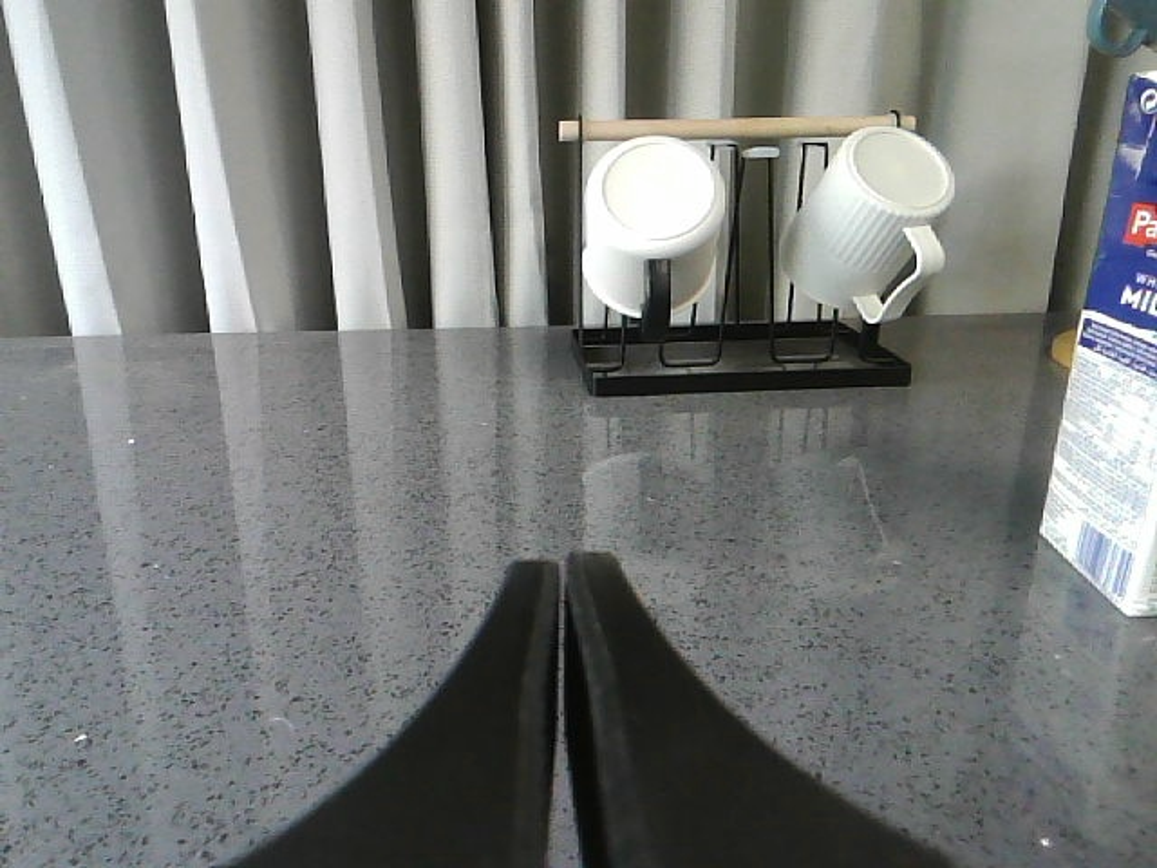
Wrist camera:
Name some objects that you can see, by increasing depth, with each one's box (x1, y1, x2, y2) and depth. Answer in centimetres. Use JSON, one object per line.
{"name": "blue and white carton", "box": [1041, 71, 1157, 617], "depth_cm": 36.6}
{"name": "white mug", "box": [781, 127, 955, 324], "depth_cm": 53.6}
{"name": "white mug", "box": [582, 136, 725, 340], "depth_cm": 54.0}
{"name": "black dish rack", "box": [564, 119, 911, 396], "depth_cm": 71.0}
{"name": "white curtain", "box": [0, 0, 1121, 335], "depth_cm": 75.2}

